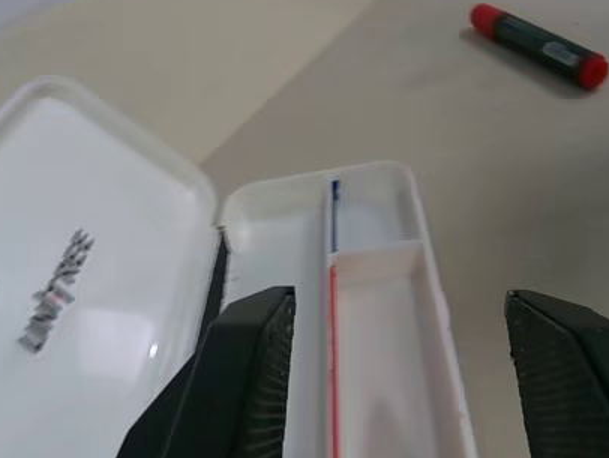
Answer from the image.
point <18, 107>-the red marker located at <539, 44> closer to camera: Point <18, 107>
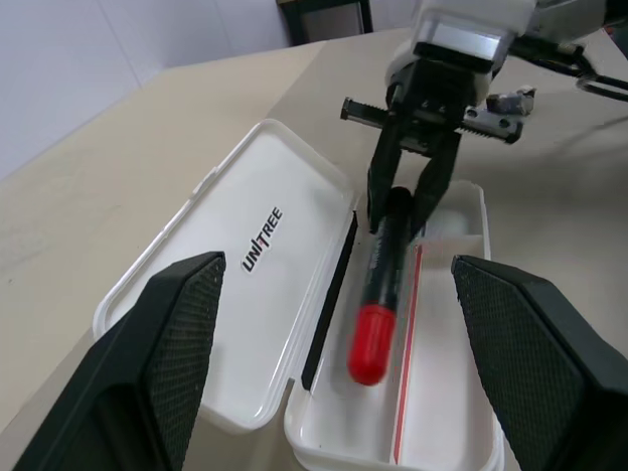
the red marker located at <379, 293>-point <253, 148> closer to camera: The red marker located at <379, 293>
